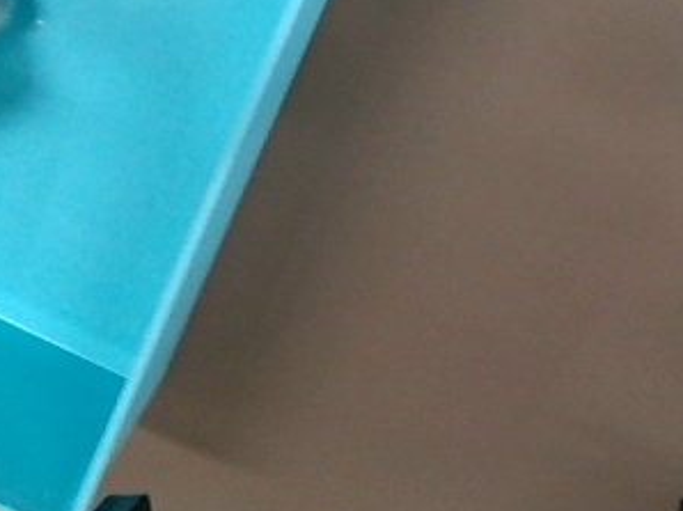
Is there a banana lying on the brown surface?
No, there isn't.

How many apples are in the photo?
None.

How much distance separates the camera from the container located at x=262, y=88 (mm)?
300 mm

Estimate the distance between the camera and the spot at x=647, y=317. (Unit: mm)
410 mm

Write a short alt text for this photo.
Part of a bright blue object with a raised edge sits over a plain brown surface.

